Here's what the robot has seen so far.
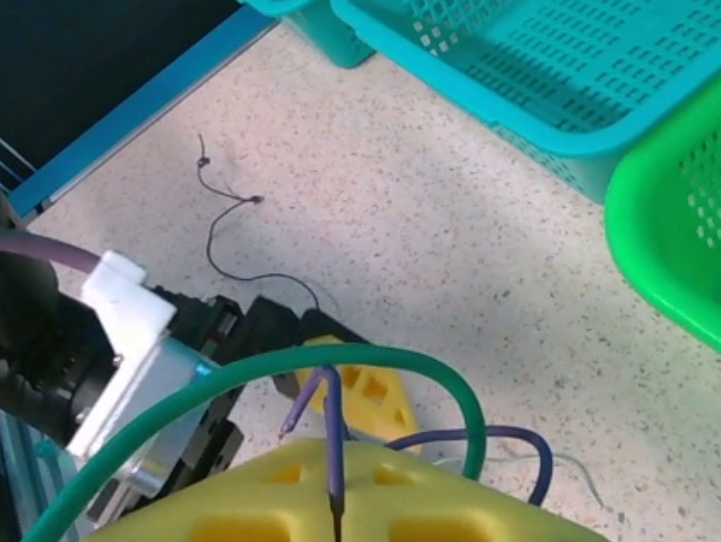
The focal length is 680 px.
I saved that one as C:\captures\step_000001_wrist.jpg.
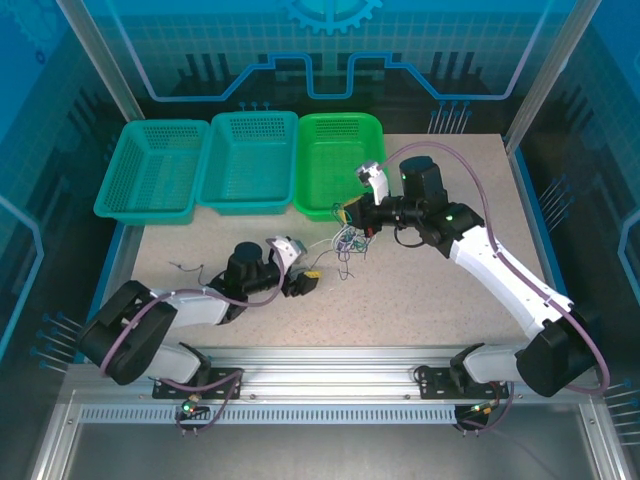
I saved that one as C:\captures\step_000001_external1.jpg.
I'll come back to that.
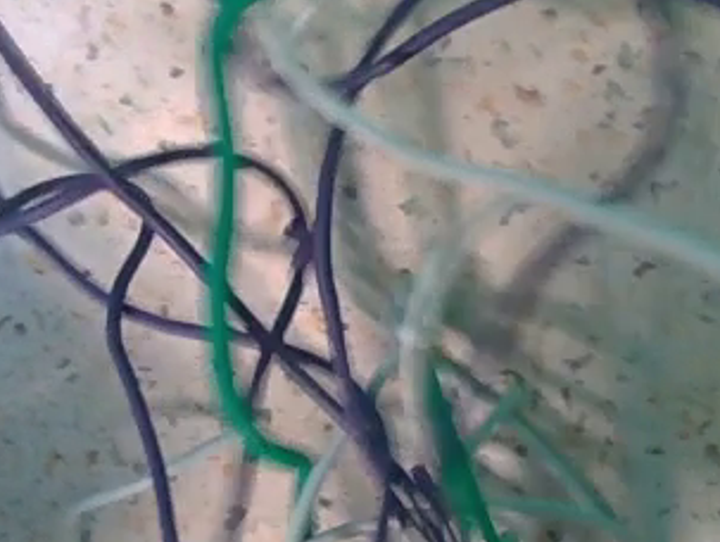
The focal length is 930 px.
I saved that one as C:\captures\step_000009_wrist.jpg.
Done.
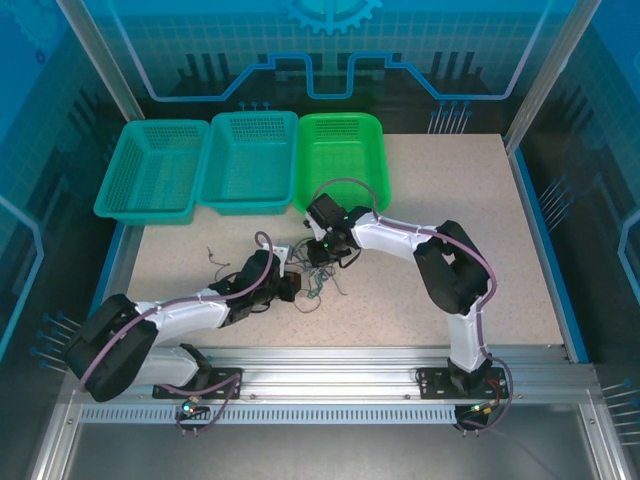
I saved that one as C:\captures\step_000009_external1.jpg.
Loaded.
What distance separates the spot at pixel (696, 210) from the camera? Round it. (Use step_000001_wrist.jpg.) 13 inches
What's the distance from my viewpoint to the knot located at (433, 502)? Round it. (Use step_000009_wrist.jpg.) 5 inches
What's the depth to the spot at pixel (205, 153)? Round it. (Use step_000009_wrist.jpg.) 5 inches
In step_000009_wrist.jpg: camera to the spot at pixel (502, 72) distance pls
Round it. 4 inches
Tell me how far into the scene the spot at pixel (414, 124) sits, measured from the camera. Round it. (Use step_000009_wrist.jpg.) 5 inches
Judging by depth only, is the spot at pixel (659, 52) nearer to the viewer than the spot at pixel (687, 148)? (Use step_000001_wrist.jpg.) no
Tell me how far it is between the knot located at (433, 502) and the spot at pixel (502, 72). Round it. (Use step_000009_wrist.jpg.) 2 inches
